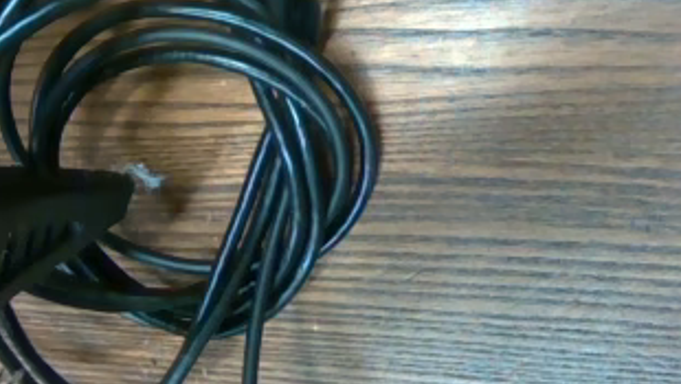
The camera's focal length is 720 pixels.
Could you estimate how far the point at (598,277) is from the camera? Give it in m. Looks like 0.183 meters.
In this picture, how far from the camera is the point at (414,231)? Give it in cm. Looks like 19.6 centimeters.
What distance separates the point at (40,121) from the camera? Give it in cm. Its depth is about 19.3 centimeters.
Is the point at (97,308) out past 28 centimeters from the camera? No
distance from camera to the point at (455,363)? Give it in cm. It's about 20.1 centimeters away.
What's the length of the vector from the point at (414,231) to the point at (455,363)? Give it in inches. 1.5 inches
